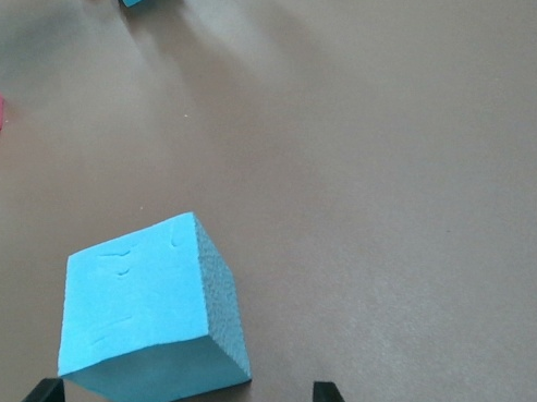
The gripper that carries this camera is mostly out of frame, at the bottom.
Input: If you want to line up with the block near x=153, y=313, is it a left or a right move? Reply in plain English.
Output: Left, I think.
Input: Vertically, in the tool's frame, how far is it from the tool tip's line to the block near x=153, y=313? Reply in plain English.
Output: Moving 3.0 centimetres up aligns it.
